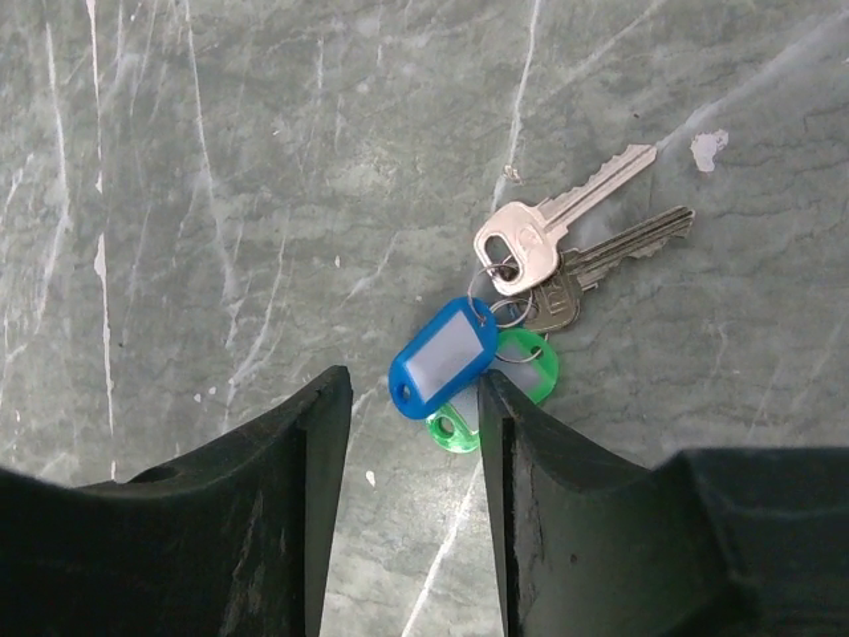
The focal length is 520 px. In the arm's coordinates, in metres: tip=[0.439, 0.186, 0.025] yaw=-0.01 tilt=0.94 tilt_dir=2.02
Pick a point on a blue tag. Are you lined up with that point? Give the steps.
Blue tag: at (447, 357)
Going straight down, the gripper lands at: (429, 371)
Error right in the picture ≈ 0.006 m
Error up in the picture ≈ 0.005 m
Picture right, in the arm's axes = (cos(yaw), sin(yaw)) = (cos(-0.01), sin(-0.01)) = (1.000, -0.010)
Picture up, in the arm's axes = (-sin(yaw), cos(yaw)) = (0.010, 1.000)
Move = error right × picture right + error up × picture up = 0.006 × (1.000, -0.010) + 0.005 × (0.010, 1.000) = (0.006, 0.005) m
New position = tip + move = (0.439, 0.186) + (0.006, 0.005) = (0.445, 0.191) m
Distance to move = √(0.006² + 0.005²) = 0.008 m
Lined up (within 0.02 m)? 0.008 < 0.02, so yes
